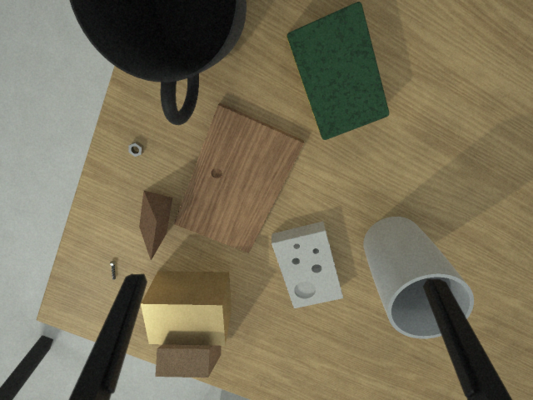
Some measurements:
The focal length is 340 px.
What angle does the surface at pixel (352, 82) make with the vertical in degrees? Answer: 90
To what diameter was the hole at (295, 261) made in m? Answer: 0.009
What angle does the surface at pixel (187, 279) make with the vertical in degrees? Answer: 0
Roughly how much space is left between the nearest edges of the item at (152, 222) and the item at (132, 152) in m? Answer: 0.041
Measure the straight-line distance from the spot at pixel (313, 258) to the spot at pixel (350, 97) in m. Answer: 0.177
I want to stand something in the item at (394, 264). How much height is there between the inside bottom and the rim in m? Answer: 0.106
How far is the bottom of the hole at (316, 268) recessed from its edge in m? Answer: 0.009
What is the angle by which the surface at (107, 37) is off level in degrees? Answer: 89
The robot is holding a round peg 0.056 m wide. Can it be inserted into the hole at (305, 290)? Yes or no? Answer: No
